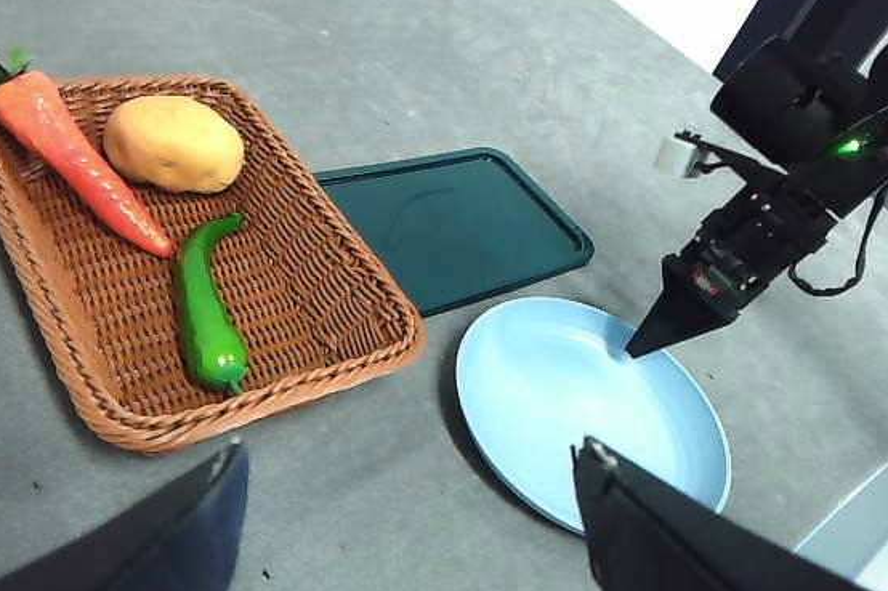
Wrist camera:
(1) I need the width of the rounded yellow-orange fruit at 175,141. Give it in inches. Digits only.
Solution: 3.6
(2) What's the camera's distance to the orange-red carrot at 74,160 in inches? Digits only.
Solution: 17.8
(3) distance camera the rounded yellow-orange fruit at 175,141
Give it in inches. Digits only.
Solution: 19.1
